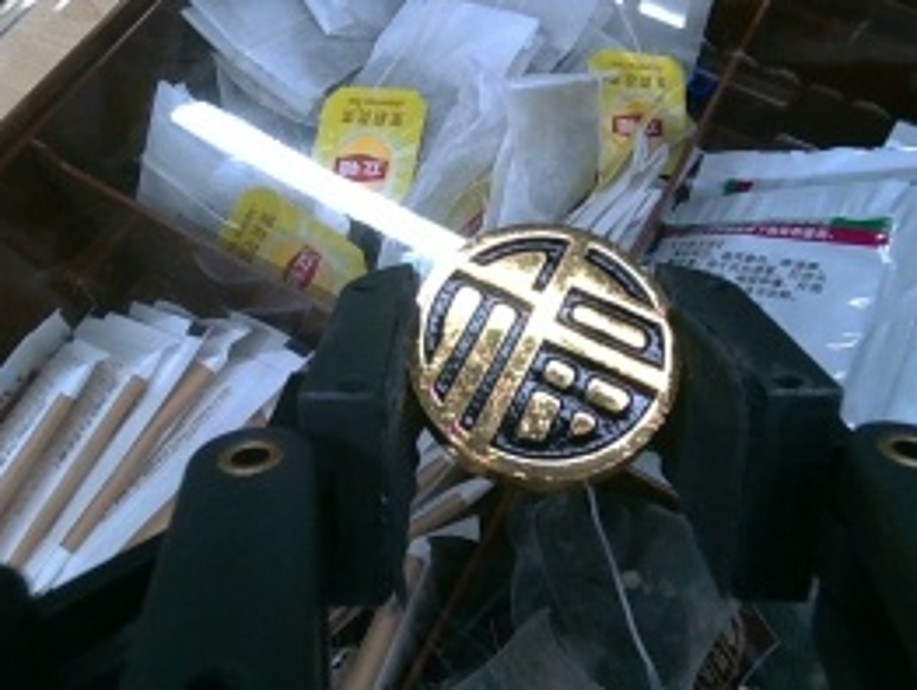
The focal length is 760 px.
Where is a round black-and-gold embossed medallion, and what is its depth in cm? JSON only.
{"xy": [544, 355], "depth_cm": 8.9}
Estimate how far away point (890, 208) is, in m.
0.160
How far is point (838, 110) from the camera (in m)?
0.200
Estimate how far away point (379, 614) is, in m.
0.125
